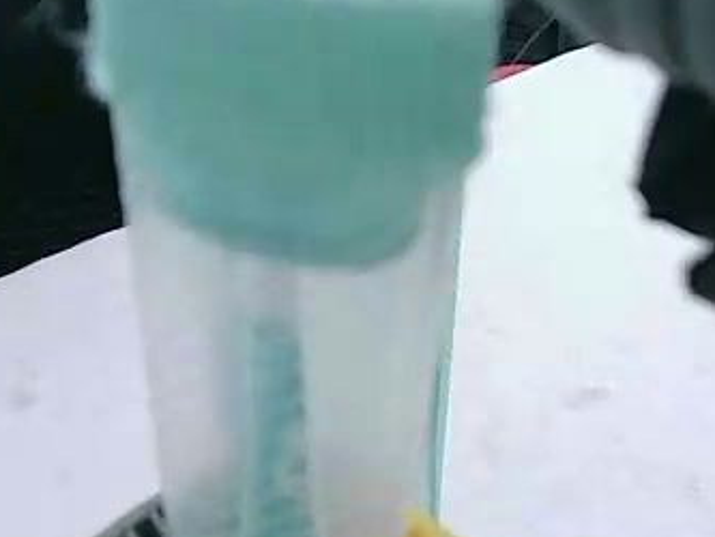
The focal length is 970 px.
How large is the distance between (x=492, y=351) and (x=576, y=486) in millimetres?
90

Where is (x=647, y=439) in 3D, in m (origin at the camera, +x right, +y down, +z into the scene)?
(0.107, 0.063, 0.360)

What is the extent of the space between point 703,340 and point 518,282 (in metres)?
0.09

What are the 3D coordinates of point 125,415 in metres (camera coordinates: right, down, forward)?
(-0.098, 0.062, 0.402)

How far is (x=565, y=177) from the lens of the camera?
55.9cm

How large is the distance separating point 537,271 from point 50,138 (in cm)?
34.0

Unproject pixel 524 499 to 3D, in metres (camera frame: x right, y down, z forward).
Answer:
(0.059, 0.081, 0.339)

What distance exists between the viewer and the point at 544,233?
0.51m

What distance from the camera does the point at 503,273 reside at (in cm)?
47.5

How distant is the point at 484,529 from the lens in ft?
1.07

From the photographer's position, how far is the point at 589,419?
0.37 meters

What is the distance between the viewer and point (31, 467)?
1.240ft

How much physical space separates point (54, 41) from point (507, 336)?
343 millimetres

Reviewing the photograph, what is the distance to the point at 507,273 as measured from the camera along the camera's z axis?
0.47m

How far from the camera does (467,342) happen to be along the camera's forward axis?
42.8 cm

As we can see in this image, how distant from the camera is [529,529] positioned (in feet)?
1.07
